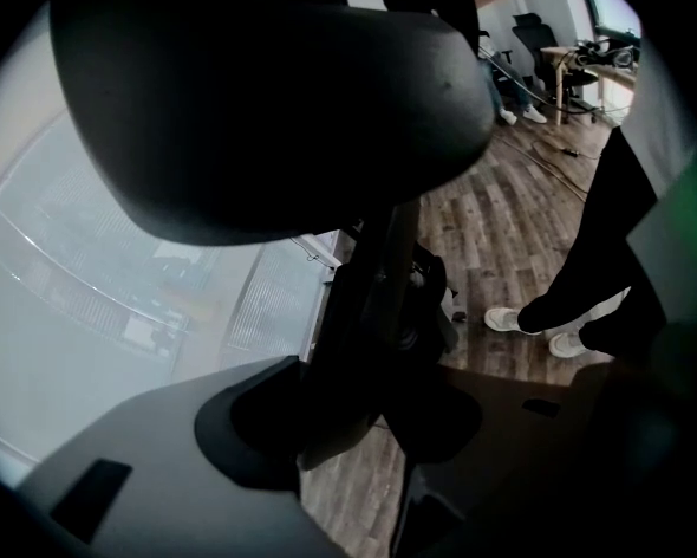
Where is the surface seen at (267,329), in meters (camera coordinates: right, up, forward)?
(-0.562, -0.355, 1.150)

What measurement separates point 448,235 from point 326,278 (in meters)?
1.079

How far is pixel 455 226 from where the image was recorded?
3.809ft

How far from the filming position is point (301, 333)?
1.393 m

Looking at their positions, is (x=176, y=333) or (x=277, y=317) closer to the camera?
(x=176, y=333)

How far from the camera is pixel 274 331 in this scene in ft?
3.911

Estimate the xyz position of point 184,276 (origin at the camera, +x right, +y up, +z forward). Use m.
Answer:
(-0.890, 0.012, 0.756)

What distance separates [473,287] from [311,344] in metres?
1.267

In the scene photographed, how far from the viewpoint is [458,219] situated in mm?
1164

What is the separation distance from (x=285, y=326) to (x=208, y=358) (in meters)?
0.574

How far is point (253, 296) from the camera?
108.7 centimetres

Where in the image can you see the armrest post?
(377, 283)

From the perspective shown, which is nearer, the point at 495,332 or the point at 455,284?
the point at 495,332

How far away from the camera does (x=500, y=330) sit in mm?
736

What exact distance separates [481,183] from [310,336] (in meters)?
1.898

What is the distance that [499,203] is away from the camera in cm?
101.0

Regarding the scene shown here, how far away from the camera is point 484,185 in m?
1.127

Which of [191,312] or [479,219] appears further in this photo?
[479,219]
